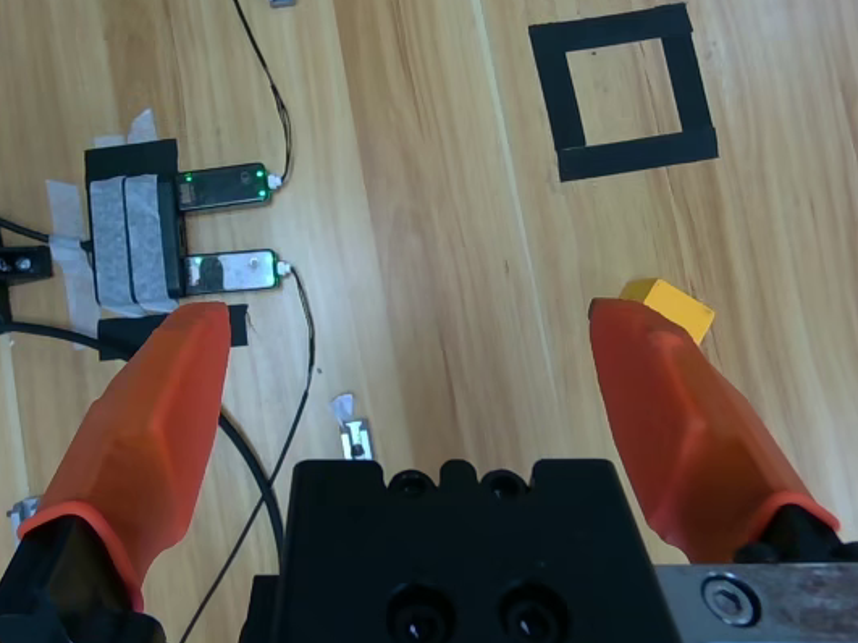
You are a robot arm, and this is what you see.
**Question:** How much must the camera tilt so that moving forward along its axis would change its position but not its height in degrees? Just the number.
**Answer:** 84

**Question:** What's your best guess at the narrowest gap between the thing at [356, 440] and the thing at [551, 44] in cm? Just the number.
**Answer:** 18.9

